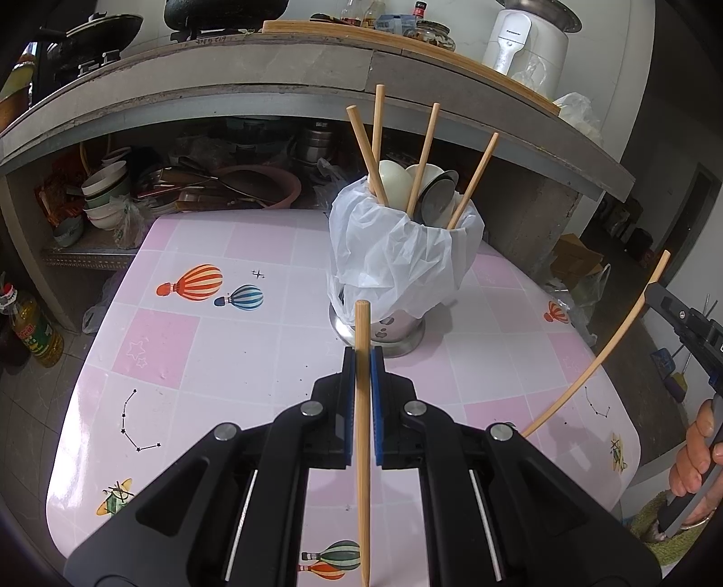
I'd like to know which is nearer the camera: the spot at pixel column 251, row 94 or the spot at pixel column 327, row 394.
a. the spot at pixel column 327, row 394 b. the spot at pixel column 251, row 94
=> a
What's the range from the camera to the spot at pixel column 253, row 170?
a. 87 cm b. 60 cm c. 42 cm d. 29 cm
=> b
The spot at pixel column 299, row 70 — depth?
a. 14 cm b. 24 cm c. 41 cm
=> b
